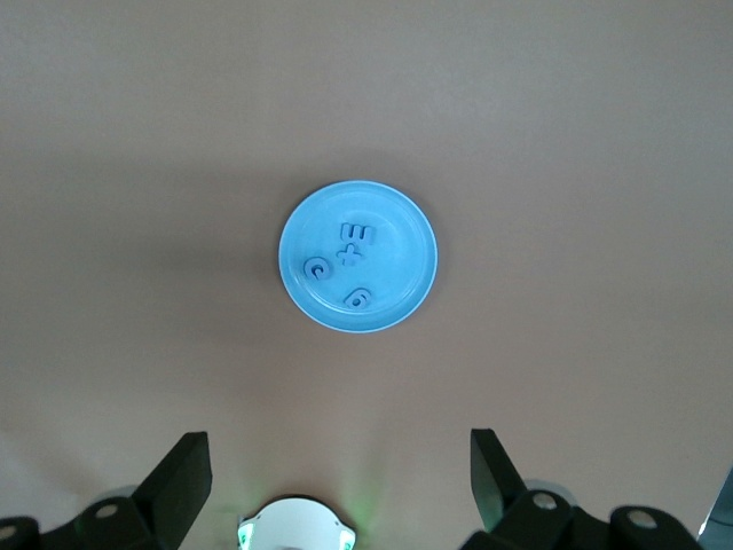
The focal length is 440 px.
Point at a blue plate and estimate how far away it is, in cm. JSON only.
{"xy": [357, 241], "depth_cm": 56.0}
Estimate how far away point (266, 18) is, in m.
0.485
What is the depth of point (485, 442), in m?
0.136
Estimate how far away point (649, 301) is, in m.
0.597
